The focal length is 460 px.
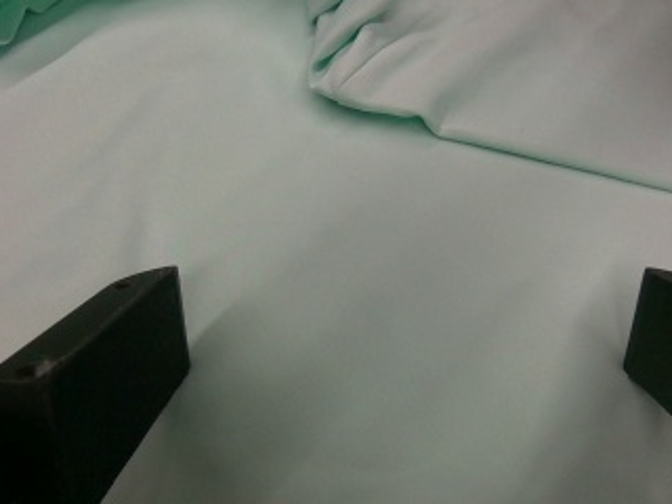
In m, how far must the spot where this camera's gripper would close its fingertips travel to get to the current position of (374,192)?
0.014

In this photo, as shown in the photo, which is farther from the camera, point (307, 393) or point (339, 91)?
point (339, 91)

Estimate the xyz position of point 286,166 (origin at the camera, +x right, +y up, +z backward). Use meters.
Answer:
(-0.013, 0.022, -0.121)

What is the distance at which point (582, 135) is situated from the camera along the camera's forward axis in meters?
0.121

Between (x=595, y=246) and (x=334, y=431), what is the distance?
0.074 meters

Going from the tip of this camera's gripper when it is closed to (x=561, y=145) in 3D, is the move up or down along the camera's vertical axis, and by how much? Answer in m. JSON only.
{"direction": "up", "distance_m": 0.024}

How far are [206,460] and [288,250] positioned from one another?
4.7 cm

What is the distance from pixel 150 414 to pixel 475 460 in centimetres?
5.9

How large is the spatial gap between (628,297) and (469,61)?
0.266ft

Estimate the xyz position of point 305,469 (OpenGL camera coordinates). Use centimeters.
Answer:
(-0.6, -4.2, -8.8)

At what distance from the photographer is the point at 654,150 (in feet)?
0.386

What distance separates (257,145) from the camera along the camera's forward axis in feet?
0.408

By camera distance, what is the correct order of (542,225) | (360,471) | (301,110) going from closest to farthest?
(360,471) → (542,225) → (301,110)

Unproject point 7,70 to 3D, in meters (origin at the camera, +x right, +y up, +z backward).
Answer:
(-0.098, 0.055, -0.142)

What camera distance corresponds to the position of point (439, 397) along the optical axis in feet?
0.302

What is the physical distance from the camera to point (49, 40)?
14.8 cm

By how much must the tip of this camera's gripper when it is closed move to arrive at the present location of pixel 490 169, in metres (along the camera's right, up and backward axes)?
(0.029, 0.017, -0.010)

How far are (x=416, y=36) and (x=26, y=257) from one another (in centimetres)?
12.4

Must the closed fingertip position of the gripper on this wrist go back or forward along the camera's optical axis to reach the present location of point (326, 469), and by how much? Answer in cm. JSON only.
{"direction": "back", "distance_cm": 2.0}

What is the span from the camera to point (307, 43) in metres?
0.142

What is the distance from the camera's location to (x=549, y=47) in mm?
137

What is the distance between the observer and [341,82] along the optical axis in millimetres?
132

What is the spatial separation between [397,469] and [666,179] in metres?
0.100

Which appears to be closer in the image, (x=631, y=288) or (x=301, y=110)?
(x=631, y=288)

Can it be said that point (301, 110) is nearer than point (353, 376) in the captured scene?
No

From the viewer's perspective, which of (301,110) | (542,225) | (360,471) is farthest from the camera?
(301,110)

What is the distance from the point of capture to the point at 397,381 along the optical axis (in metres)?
0.094
